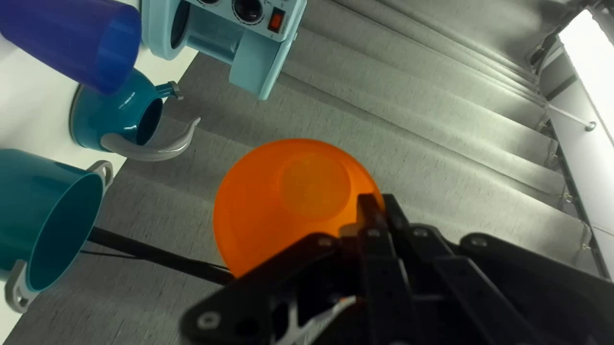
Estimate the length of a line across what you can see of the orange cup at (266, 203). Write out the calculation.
Actual size ≈ 8.0 cm
Edges: (213, 225), (361, 166)
Apparent size = √((361 - 213)² + (225 - 166)²) = 159 px
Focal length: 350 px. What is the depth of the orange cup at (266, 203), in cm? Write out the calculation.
Depth = focal length · actual size / apparent size = 350 · 8.0 / 159 = 17.6 cm
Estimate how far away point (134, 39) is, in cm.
32.8
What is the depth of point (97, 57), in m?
0.267
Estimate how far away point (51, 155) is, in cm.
41.5
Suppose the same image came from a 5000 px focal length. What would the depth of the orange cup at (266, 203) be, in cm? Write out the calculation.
Depth = focal length · actual size / apparent size = 5000 · 8.0 / 159 = 251.6 cm
